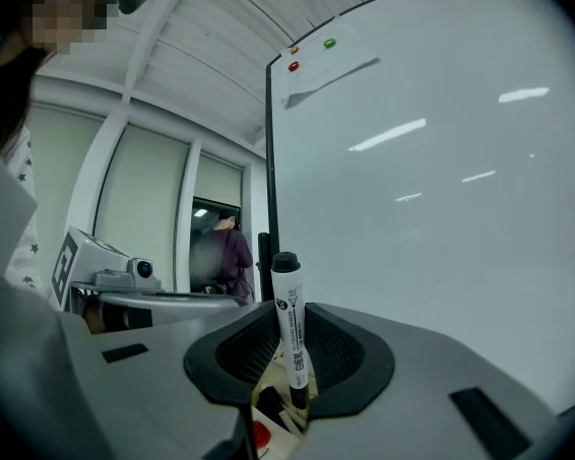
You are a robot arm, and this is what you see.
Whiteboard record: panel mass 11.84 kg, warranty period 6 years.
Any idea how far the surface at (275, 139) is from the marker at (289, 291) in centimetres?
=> 28.4 cm
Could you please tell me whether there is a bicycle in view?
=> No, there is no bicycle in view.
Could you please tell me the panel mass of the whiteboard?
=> 11.84 kg
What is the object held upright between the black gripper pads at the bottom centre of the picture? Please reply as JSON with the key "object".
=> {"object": "marker pen"}
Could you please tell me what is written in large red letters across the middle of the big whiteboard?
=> There are no large red letters across the middle of the whiteboard; that area is blank apart from light reflections.
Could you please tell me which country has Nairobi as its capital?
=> Kenya
